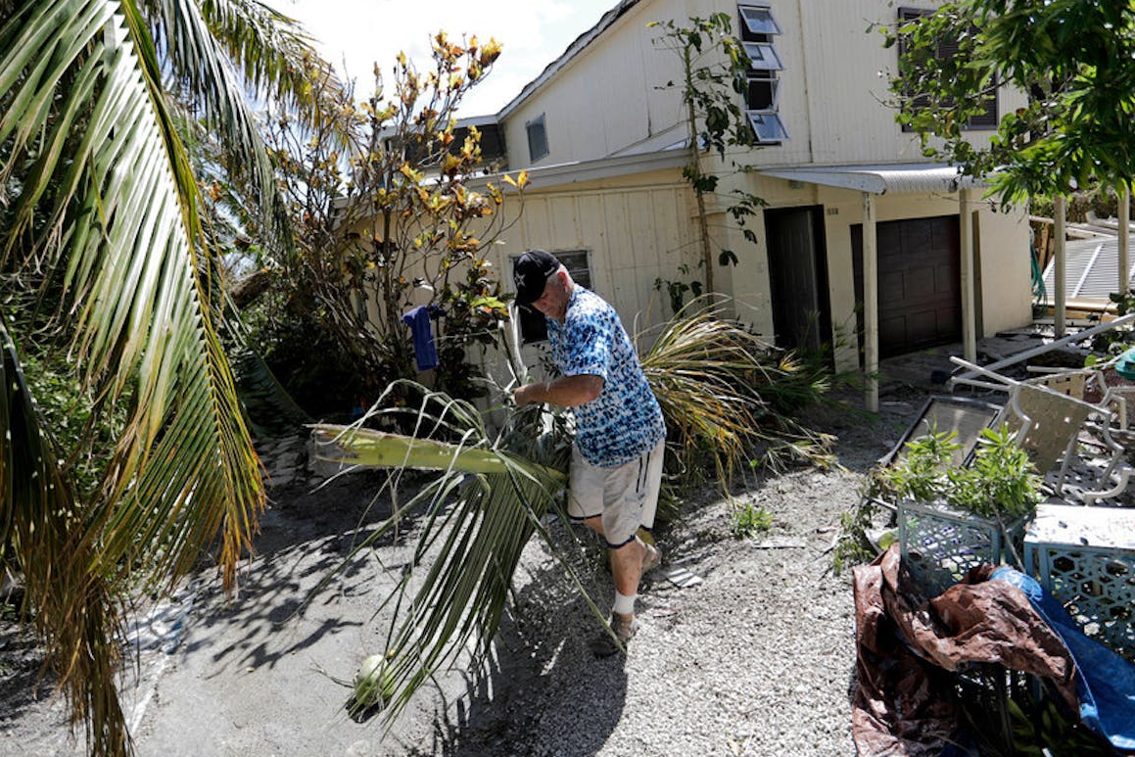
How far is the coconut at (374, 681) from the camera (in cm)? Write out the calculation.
Edges: (371, 654), (371, 707)
Real size ≈ 23.9 cm
Apparent size = 707 - 654 = 53 px
Focal length ≈ 720 px
Depth = focal length · real size / apparent size = 720 · 23.9 / 53 = 324.7 cm
